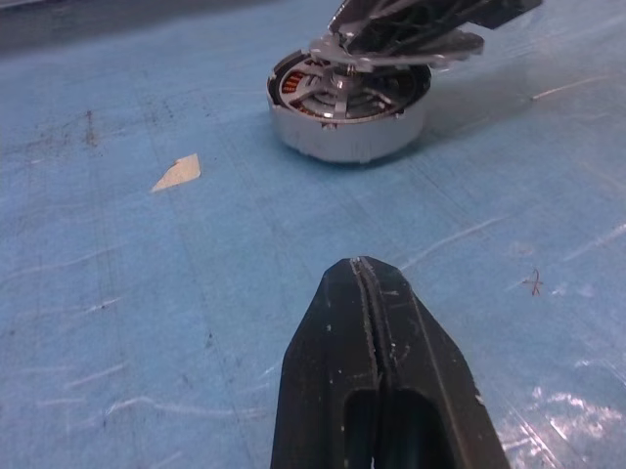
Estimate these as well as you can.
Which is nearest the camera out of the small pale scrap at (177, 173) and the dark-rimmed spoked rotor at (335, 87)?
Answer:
The dark-rimmed spoked rotor.
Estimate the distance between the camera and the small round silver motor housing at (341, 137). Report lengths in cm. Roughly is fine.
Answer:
20 cm.
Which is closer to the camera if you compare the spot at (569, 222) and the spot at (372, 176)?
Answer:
The spot at (569, 222).
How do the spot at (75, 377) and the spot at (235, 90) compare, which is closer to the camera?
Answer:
The spot at (75, 377).
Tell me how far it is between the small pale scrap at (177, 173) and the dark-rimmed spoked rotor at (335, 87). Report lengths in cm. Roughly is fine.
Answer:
10 cm.
